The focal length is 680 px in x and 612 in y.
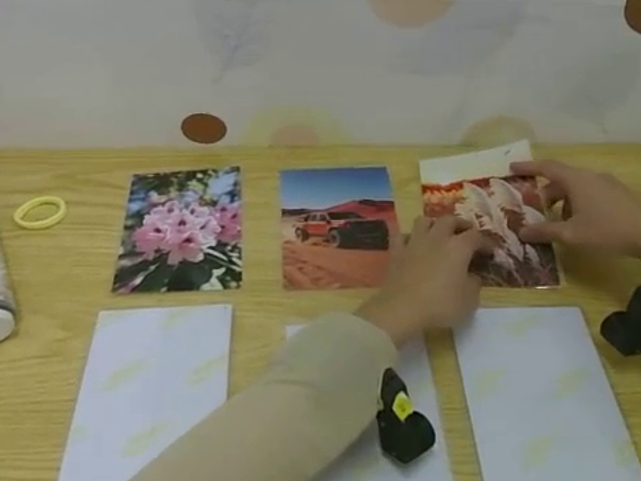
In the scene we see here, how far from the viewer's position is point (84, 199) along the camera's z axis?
2.030 ft

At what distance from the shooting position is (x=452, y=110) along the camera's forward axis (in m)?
0.63

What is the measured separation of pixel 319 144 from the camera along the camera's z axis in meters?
0.68

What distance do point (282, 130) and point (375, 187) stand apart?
0.374 ft

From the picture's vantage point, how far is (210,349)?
0.51 metres

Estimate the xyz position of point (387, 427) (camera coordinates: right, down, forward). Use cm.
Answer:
(4.1, 12.5, 44.2)

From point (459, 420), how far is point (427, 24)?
0.34 metres

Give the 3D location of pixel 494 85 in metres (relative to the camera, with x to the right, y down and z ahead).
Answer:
(0.160, -0.158, 0.607)

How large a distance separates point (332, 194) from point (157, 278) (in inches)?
6.88

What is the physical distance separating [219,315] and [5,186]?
0.27m

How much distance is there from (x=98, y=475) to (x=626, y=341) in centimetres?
36.0

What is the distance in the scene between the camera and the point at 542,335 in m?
0.52

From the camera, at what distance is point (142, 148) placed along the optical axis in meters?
0.67

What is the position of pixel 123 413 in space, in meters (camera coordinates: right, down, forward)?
(-0.132, 0.126, 0.479)

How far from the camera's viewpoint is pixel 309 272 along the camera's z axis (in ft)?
1.85

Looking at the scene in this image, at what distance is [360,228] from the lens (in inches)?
23.55

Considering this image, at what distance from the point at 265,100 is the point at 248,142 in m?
0.06

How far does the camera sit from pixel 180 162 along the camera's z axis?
2.162 ft
